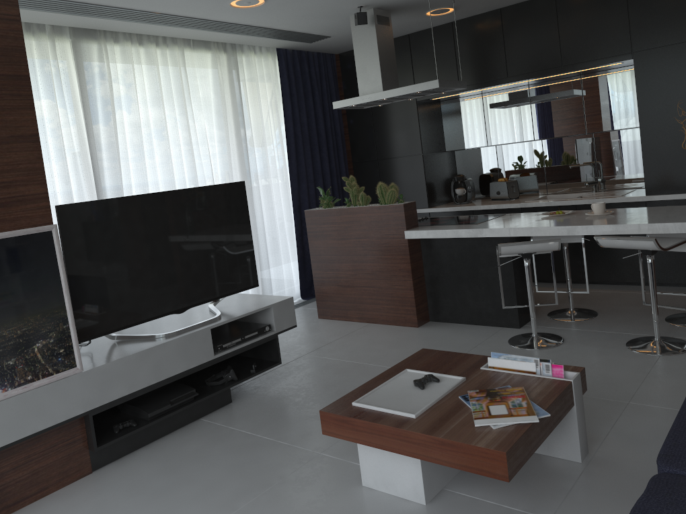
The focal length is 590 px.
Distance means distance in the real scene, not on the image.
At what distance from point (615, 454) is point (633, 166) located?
3.70 meters

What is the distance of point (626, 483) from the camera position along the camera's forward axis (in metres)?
2.31

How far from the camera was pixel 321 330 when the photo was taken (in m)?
4.90

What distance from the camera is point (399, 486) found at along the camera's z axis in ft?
7.87

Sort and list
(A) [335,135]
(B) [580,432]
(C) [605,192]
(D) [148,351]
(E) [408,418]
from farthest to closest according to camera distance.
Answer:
1. (A) [335,135]
2. (C) [605,192]
3. (D) [148,351]
4. (B) [580,432]
5. (E) [408,418]

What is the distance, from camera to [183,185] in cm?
504

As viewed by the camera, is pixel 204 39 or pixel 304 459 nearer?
pixel 304 459

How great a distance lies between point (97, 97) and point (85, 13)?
73 centimetres

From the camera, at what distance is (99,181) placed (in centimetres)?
446

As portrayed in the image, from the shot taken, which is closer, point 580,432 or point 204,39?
point 580,432

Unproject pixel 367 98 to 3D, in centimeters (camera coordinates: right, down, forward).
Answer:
(20, -130, 477)

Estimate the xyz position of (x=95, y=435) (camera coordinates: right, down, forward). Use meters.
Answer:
(-1.17, 0.84, 2.89)

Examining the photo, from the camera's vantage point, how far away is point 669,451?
1.92 m

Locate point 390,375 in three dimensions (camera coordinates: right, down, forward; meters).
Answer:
(0.22, 0.53, 2.75)

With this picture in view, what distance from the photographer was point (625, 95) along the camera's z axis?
5.16 metres

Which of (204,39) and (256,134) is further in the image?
(256,134)

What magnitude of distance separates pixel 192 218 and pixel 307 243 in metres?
2.69

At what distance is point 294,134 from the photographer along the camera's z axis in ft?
19.5

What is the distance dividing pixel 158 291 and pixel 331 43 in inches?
140

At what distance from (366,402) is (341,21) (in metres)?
3.66

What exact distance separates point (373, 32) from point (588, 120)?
2209mm

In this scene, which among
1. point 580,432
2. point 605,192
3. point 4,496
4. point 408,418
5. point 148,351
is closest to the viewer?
point 408,418

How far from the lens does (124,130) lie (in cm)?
460
